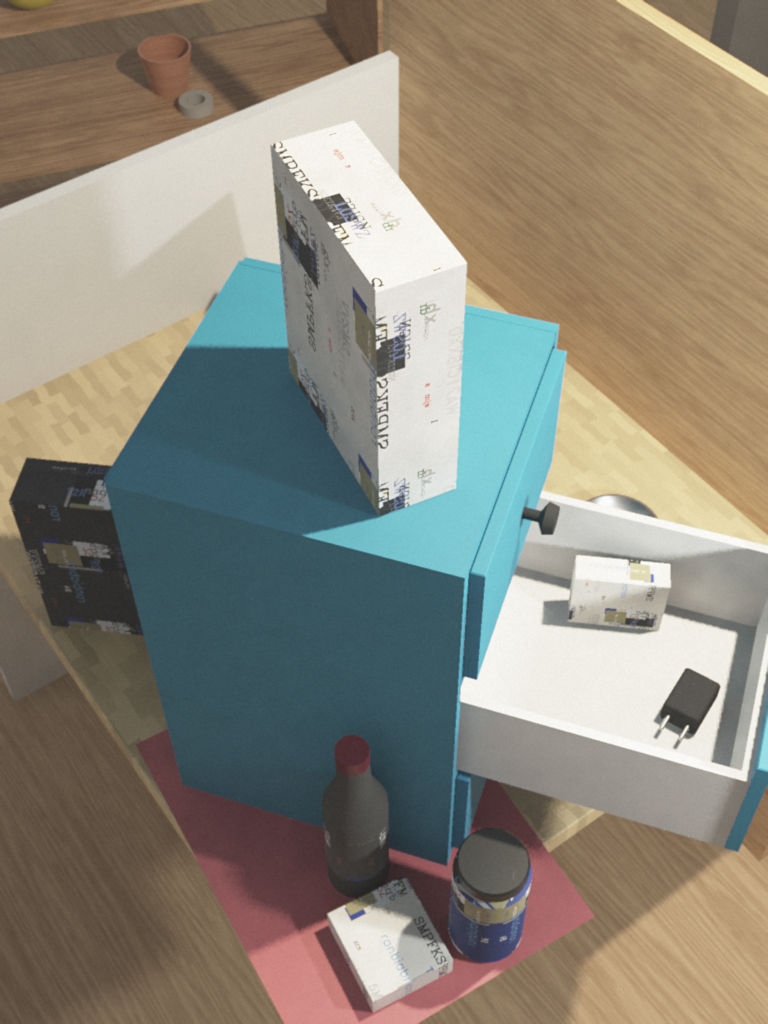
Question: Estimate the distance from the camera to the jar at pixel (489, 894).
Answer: about 1.14 meters

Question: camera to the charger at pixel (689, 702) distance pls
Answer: about 1.21 meters

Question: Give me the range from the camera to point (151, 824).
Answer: about 2.00 meters

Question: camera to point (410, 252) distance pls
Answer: about 0.85 meters

